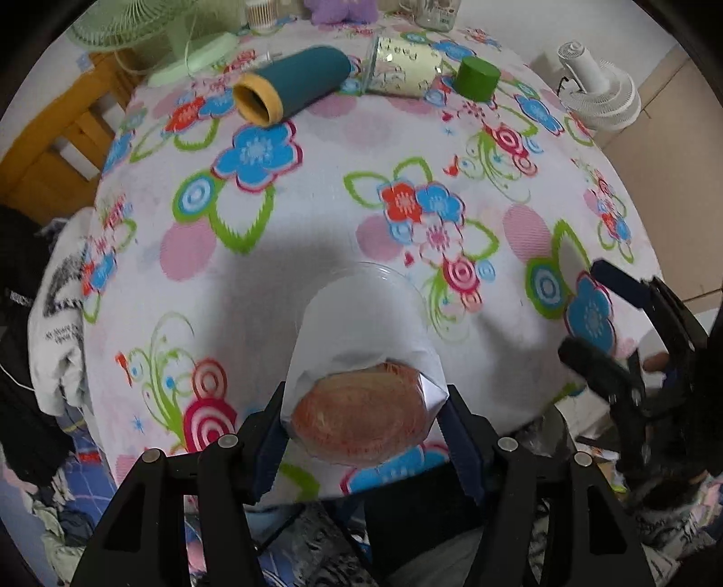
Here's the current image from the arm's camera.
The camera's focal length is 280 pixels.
Is point [482, 113] nearer to the point the photo was taken from than point [220, 203]? No.
Tell me the distance from the viewpoint to point [271, 342]. Around 7.0 inches.
Estimate how far from the lens point [424, 258] is. Around 7.7 inches.
